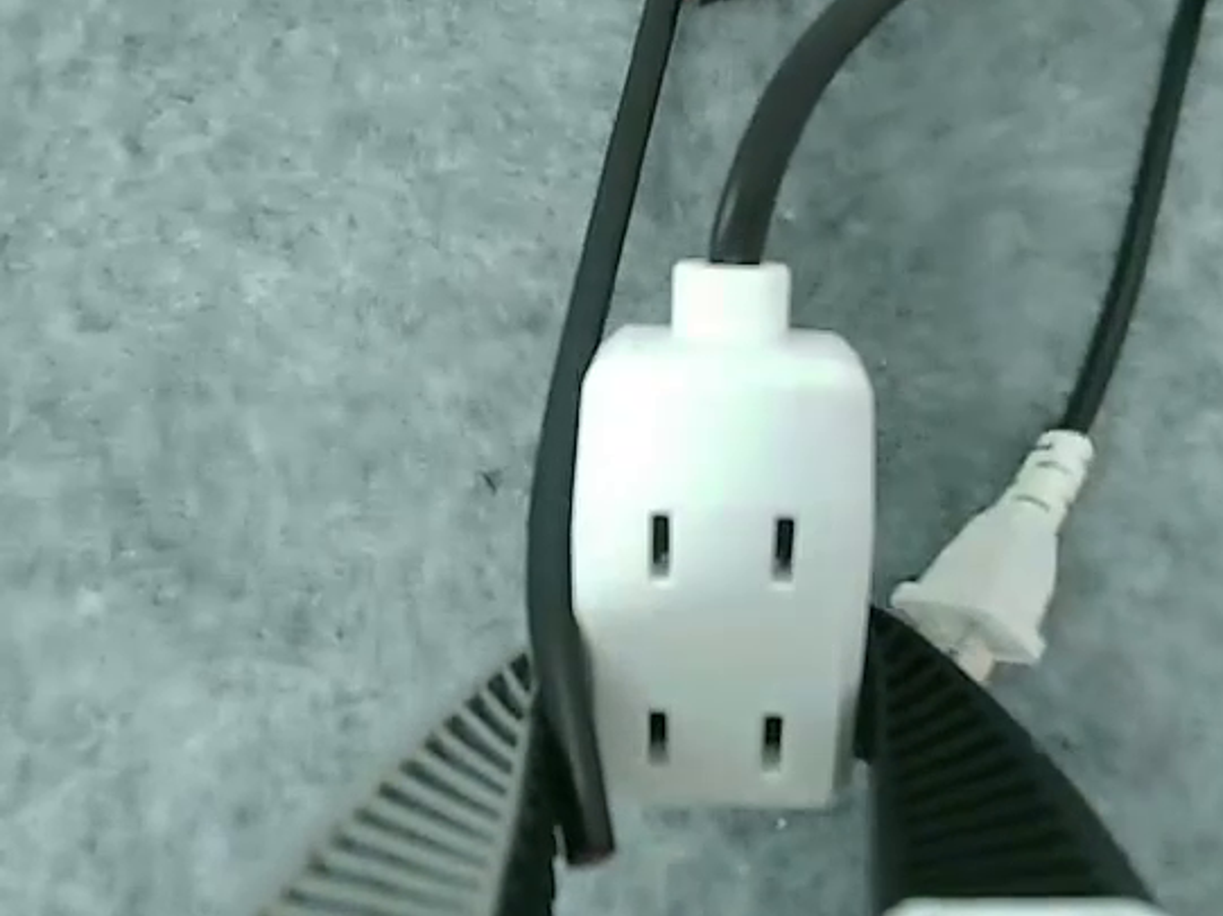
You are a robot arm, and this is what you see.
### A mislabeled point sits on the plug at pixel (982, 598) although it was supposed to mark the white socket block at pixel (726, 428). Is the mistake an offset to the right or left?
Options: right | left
right

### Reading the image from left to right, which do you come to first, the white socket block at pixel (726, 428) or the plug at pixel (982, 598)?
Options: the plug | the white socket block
the white socket block

